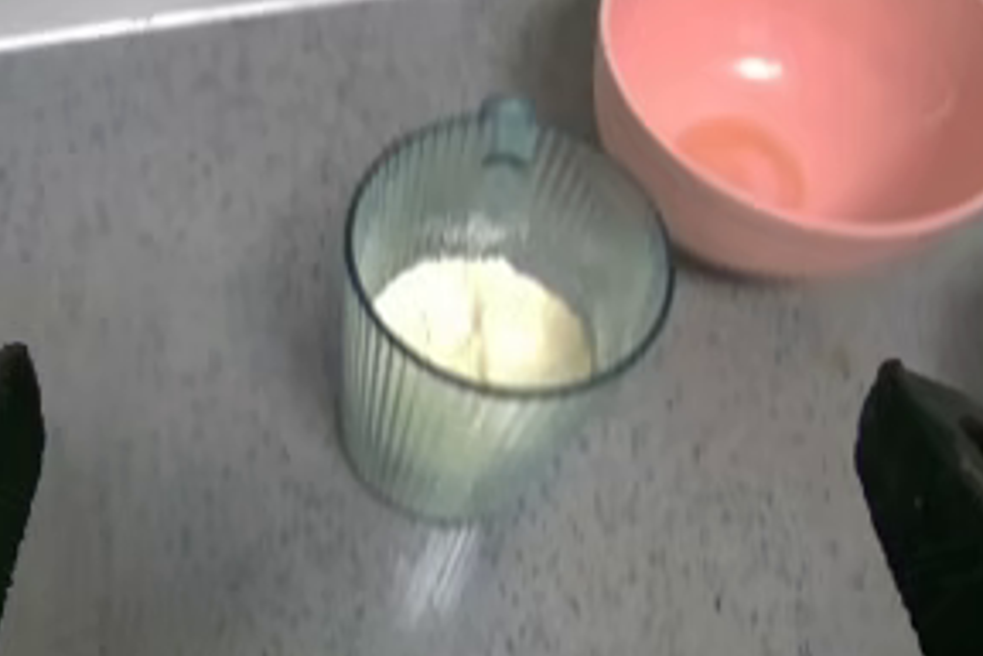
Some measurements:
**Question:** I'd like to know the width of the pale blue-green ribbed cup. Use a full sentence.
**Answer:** A gripper closing on the pale blue-green ribbed cup needs an opening of about 0.081 meters.

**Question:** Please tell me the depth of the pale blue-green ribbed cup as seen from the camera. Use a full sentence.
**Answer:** From where the picture was taken, the pale blue-green ribbed cup is about 0.302 meters away.

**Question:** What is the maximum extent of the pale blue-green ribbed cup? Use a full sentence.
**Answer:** The maximum extent of the pale blue-green ribbed cup is roughly 0.115 meters.

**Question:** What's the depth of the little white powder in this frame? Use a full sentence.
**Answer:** The camera sees the little white powder at a depth of 0.320 meters.

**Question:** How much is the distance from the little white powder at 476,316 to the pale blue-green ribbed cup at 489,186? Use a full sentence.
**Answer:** The 3D distance between the little white powder at 476,316 and the pale blue-green ribbed cup at 489,186 comes to 0.038 meters.

